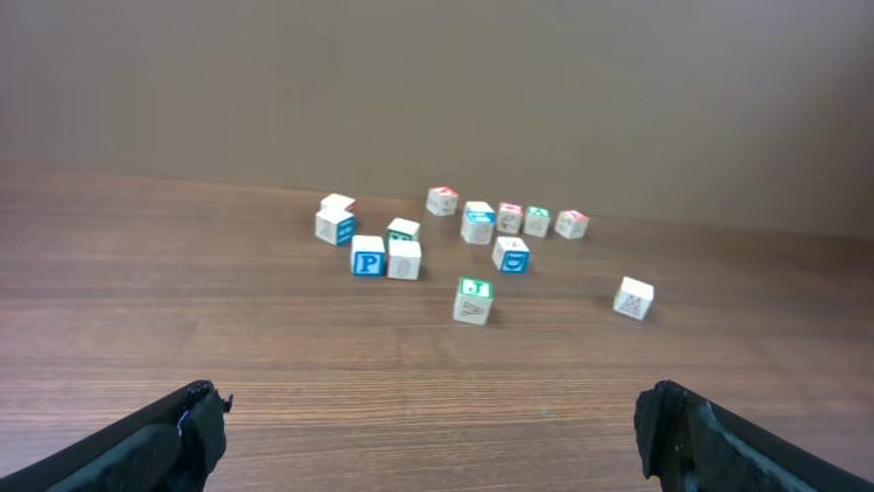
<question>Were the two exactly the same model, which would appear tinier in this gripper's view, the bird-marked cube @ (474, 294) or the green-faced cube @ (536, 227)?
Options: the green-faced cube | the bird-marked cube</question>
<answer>the green-faced cube</answer>
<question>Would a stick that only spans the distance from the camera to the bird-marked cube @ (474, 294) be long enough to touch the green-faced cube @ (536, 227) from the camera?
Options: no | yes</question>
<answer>no</answer>
